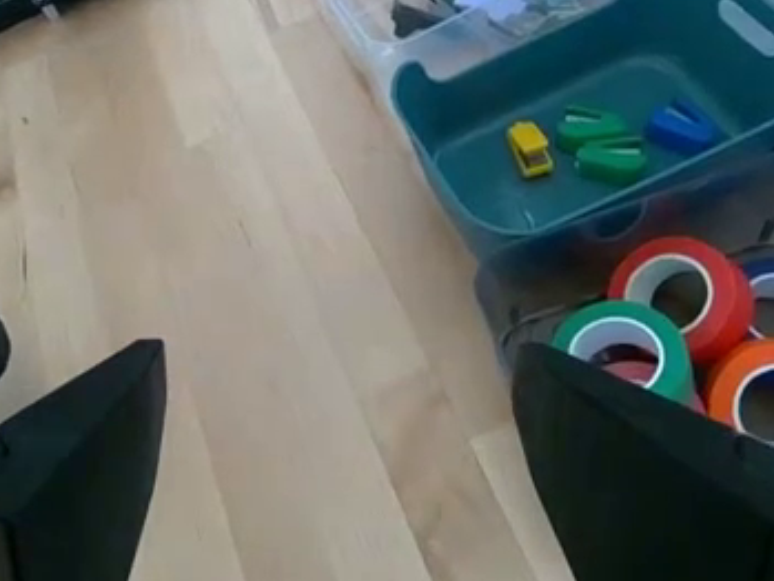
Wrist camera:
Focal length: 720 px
Question: Would cropping away the left half of this picture keep the glossy green tape roll in view?
Answer: Yes

Question: Would someone who claims the teal bin at (693, 43) lies right of the image centre be mistaken?
Answer: No

